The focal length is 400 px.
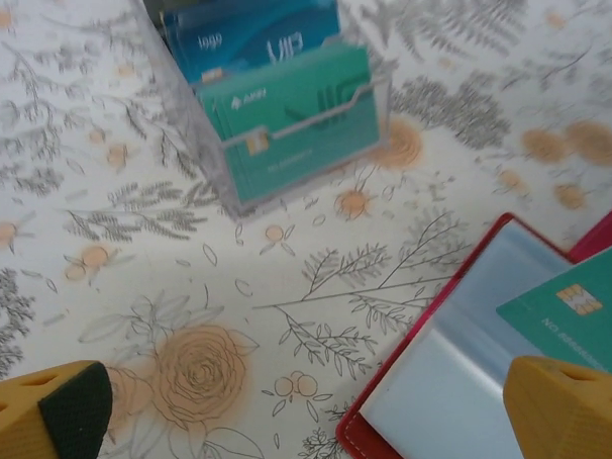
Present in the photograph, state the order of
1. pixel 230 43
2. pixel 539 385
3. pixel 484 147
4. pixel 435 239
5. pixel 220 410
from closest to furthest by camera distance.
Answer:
pixel 539 385 → pixel 220 410 → pixel 230 43 → pixel 435 239 → pixel 484 147

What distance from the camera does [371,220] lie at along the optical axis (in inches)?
8.77

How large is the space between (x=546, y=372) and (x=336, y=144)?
16.3 cm

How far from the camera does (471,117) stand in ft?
0.885

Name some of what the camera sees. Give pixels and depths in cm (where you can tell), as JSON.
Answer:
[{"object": "thin teal plastic credit card", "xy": [570, 316]}, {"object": "floral table", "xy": [130, 241], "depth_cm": 20.0}]

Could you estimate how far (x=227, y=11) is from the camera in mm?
192

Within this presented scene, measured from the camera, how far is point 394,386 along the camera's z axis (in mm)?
176

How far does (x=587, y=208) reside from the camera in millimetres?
246

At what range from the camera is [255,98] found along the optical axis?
7.45 inches

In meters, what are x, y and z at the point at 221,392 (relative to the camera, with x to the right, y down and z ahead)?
(-0.037, 0.072, 0.173)

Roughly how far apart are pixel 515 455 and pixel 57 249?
0.230m

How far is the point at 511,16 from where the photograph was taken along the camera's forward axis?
32.9cm

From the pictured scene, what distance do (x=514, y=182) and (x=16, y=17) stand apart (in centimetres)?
34.3

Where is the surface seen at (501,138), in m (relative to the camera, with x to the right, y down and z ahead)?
(0.130, -0.061, 0.265)

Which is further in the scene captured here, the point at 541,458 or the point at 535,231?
the point at 535,231

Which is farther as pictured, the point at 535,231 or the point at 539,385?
the point at 535,231

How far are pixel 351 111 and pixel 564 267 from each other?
0.142 m

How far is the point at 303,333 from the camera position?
0.189m
